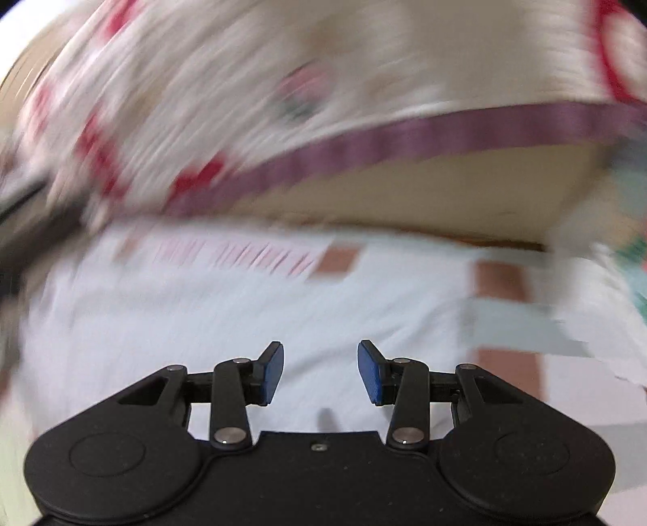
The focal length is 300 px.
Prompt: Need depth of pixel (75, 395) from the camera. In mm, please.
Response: Roughly 225 mm from the viewpoint.

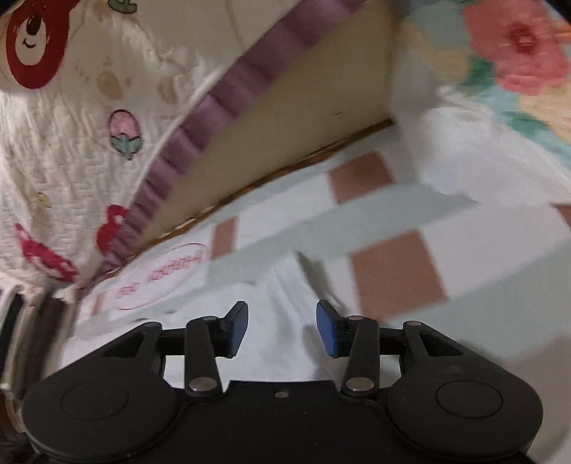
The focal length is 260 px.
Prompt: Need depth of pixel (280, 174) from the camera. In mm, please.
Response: Roughly 361 mm from the viewpoint.

